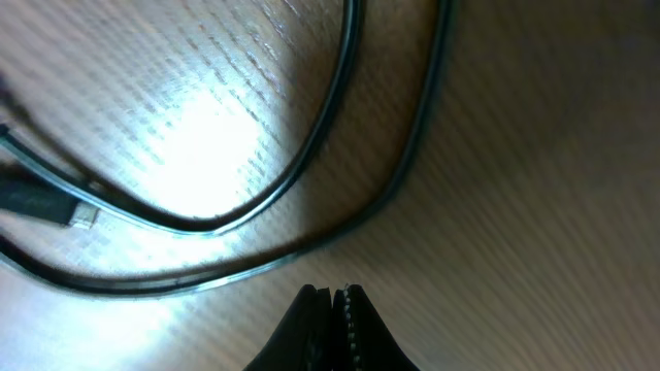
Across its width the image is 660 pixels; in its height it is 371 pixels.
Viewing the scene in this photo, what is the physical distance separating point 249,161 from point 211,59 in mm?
28

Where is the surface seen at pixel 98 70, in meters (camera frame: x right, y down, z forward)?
(-0.058, -0.029, 0.082)

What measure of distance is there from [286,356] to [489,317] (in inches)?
3.78

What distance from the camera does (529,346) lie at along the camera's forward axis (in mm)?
132

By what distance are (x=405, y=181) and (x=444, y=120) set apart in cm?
2.0

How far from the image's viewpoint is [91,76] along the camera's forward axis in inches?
3.27

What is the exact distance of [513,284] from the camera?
0.384 feet

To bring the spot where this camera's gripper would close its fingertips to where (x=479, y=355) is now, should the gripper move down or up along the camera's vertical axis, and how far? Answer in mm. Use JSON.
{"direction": "down", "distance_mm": 34}

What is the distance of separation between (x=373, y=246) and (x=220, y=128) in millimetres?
59

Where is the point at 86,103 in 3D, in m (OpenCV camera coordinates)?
(-0.064, -0.022, 0.086)

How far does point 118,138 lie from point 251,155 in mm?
36

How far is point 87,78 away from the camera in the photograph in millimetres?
83

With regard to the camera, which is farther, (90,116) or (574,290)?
(574,290)

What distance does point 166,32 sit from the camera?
7.9 cm

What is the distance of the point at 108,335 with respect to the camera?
0.126 meters

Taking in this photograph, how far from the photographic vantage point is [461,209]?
0.337 feet

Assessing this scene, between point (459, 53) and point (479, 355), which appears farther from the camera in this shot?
point (479, 355)

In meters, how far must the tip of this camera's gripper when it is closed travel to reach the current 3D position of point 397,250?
0.029

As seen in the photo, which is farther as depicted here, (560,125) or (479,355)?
(479,355)

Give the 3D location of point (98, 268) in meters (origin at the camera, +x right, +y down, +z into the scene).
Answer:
(-0.078, 0.028, 0.111)

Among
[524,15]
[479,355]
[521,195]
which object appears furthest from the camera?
[479,355]

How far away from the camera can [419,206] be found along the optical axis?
102 millimetres

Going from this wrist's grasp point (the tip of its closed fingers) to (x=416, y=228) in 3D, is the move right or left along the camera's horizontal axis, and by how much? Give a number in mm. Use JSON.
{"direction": "right", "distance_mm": 27}

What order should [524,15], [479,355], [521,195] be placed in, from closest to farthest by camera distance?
1. [524,15]
2. [521,195]
3. [479,355]

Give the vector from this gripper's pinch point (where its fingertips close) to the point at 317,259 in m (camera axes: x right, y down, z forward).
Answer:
(-0.004, -0.010, 0.015)

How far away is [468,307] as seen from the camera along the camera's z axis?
12.2cm

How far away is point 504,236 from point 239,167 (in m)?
0.086
